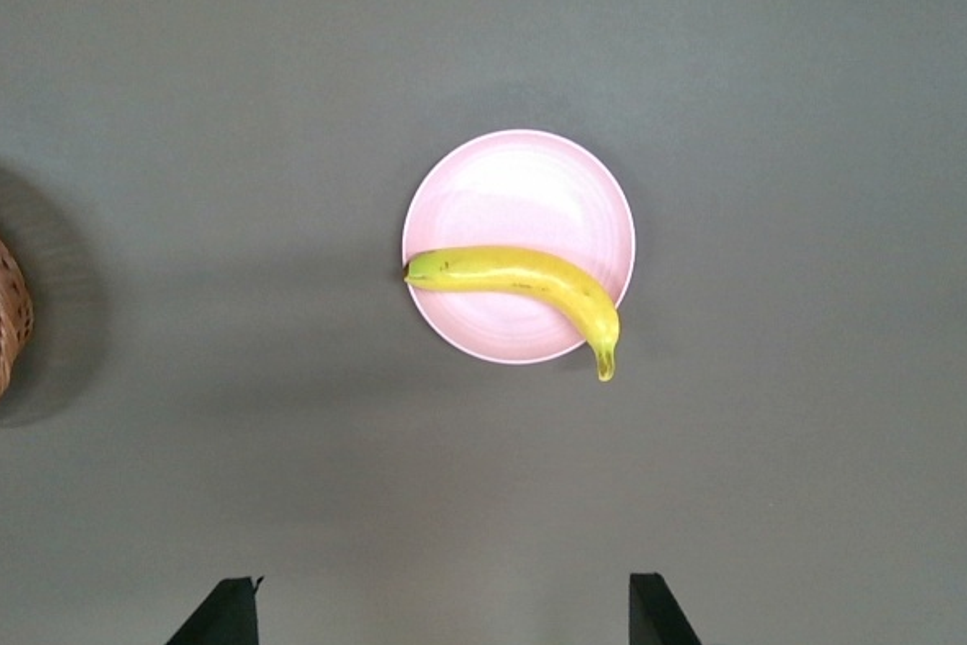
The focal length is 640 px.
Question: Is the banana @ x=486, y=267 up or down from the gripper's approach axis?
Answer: Up.

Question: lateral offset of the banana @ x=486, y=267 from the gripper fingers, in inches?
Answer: 0.6 inches to the right.

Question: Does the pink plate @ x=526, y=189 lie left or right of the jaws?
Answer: Right.

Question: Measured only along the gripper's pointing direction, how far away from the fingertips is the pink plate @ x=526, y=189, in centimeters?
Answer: 39.6 centimeters.

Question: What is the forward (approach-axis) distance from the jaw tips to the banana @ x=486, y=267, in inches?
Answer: 14.6 inches.

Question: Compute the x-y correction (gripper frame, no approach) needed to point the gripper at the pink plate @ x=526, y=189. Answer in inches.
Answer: 2.0 inches to the right and 6.2 inches up.

